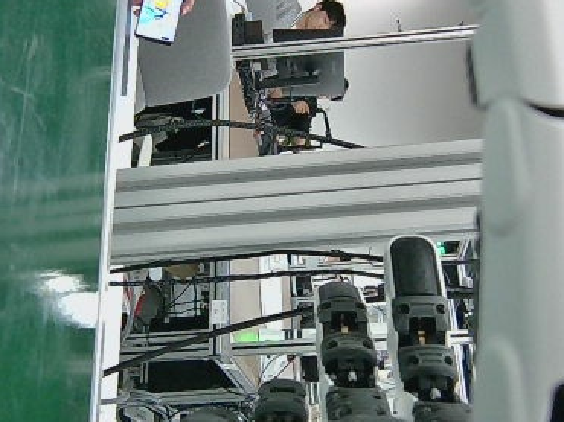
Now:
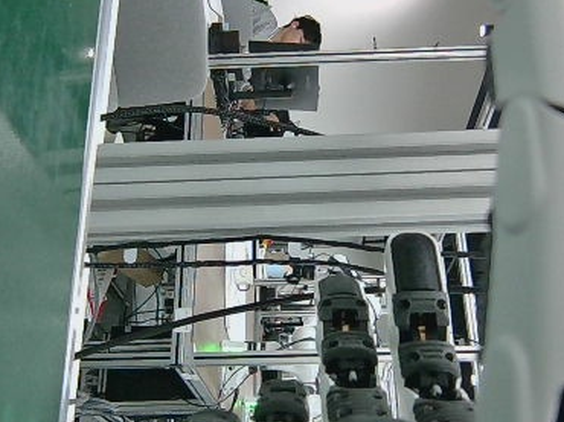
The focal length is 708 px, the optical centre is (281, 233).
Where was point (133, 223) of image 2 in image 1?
[157, 244]
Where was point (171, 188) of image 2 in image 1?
[192, 208]
